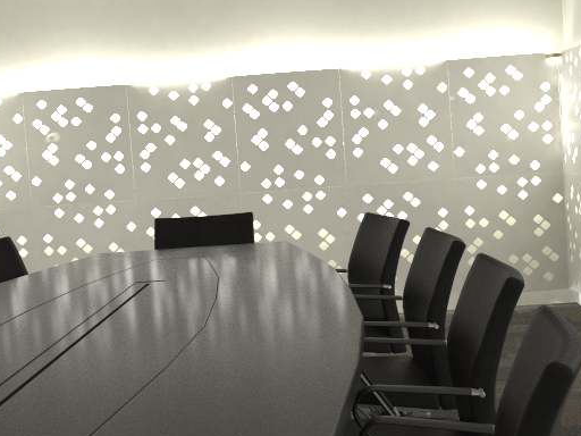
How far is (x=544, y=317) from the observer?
5.18 ft

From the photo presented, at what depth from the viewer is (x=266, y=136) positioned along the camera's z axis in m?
5.61

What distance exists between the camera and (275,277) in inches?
114

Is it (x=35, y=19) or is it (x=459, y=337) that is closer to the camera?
(x=459, y=337)

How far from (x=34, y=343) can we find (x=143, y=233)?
3557mm

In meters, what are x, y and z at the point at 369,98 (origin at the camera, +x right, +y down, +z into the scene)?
(0.44, -0.66, 5.57)

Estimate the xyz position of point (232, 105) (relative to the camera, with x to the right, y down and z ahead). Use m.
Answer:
(-0.33, -0.63, 5.60)

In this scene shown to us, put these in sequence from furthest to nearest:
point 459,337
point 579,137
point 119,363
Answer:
point 579,137 → point 459,337 → point 119,363

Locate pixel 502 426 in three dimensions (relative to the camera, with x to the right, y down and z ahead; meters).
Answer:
(0.34, 0.33, 1.61)

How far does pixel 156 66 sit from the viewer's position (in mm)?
5739

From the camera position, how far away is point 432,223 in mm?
5600

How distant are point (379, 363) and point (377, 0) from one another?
3.21 m

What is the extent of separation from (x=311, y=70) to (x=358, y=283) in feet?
7.10

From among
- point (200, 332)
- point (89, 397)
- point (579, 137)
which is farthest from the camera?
point (579, 137)

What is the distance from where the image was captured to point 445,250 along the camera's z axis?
2747 mm

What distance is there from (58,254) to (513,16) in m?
2.89

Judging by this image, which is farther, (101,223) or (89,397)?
(101,223)

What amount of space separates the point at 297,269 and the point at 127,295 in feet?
1.79

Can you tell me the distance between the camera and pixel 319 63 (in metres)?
5.70

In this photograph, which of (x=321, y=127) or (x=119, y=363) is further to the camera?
(x=321, y=127)

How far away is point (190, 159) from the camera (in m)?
5.63

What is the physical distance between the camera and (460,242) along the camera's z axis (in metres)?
2.62

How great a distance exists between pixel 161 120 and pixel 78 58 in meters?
0.63
